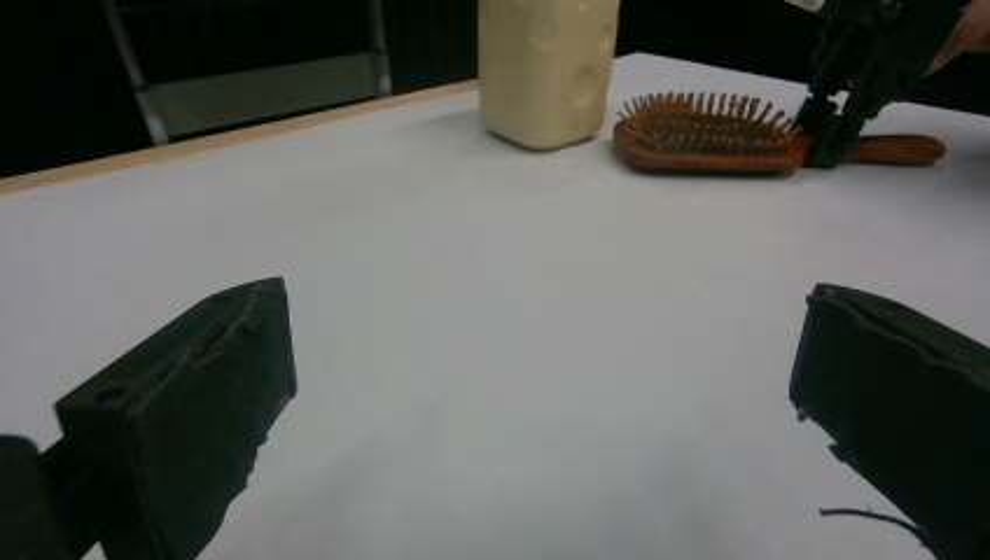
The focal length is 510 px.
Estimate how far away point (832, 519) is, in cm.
14.8
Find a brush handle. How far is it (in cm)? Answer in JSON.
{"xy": [886, 148], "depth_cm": 36.8}
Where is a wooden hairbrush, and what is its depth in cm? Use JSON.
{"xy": [682, 131], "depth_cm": 35.9}
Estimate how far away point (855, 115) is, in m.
0.335
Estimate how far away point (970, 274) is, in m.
0.255
